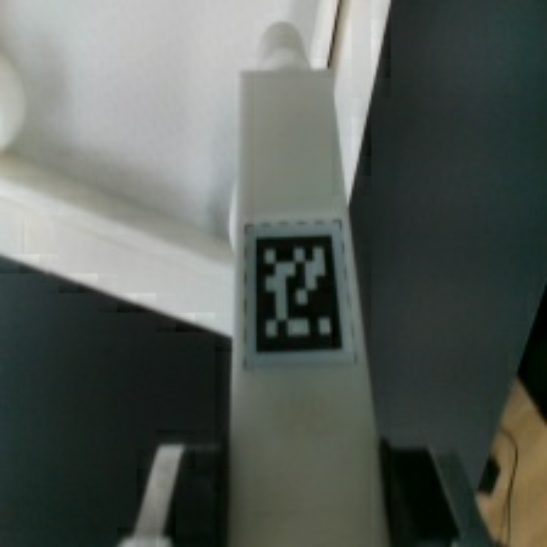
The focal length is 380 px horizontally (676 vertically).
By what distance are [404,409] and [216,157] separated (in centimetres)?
18.3

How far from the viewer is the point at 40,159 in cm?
23.5

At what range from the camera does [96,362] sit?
281mm

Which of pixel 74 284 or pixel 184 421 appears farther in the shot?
pixel 184 421

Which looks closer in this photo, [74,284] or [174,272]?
[174,272]

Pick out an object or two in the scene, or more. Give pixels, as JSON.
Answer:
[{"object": "held leg block", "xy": [299, 269]}]

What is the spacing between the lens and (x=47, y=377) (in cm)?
28.2

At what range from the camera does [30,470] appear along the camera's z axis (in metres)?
0.303

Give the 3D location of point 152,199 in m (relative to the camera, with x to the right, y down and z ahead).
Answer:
(-0.080, -0.025, 0.248)

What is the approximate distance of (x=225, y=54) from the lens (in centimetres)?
23.1

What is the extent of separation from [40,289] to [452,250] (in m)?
0.286

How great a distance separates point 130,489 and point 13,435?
0.090m

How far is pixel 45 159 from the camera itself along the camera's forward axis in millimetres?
235

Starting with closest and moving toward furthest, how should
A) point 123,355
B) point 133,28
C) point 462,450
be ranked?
point 133,28
point 123,355
point 462,450

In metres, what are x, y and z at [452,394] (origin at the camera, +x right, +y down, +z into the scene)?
(0.138, 0.056, 0.305)

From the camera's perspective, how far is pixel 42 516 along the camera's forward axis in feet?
1.039

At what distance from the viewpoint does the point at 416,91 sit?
0.244 metres
